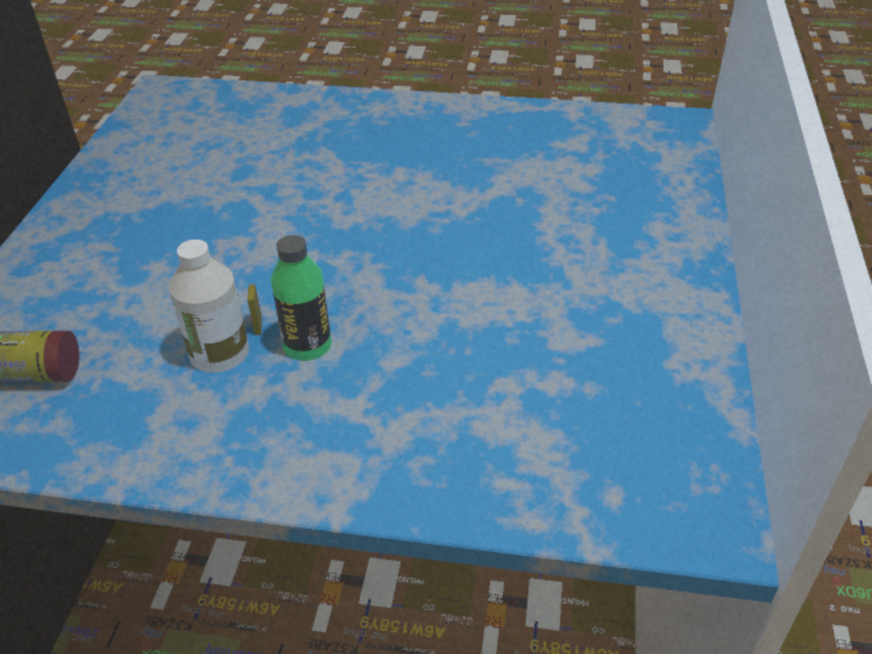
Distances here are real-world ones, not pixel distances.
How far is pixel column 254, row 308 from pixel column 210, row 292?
87 mm.
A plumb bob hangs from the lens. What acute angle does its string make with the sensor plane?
43 degrees.
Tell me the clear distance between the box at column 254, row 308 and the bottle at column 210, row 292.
11 mm.
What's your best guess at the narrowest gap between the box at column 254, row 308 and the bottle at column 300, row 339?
29 mm.
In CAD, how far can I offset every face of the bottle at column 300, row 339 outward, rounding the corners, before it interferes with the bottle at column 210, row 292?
38 mm.
